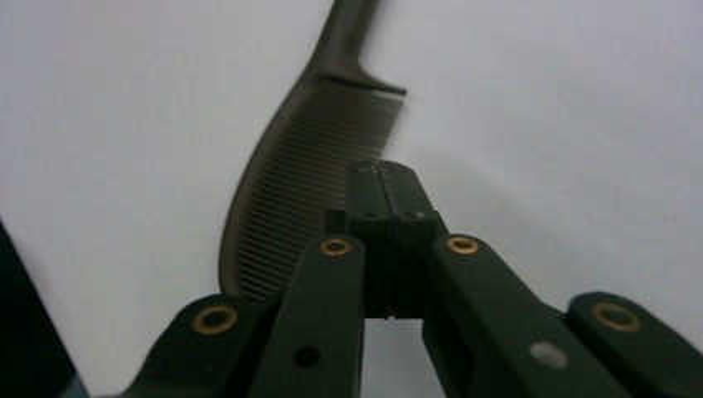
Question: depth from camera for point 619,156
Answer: 12.6 cm

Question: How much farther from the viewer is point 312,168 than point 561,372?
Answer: 10.3 cm

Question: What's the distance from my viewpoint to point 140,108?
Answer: 17.9 cm

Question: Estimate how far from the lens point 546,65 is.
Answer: 14.3 cm

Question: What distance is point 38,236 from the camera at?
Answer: 16.5 cm

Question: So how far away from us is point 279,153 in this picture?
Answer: 15.1 cm

